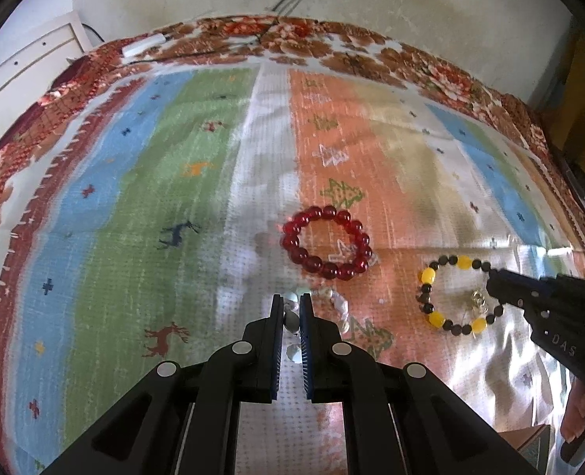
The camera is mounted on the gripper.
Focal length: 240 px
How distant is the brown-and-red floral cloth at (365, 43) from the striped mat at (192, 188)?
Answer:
0.734m
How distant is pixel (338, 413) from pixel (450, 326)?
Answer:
0.120m
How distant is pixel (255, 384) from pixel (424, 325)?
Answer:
0.157m
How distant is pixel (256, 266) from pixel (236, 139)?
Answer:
0.163m
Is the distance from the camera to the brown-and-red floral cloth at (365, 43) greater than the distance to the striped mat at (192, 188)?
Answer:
Yes
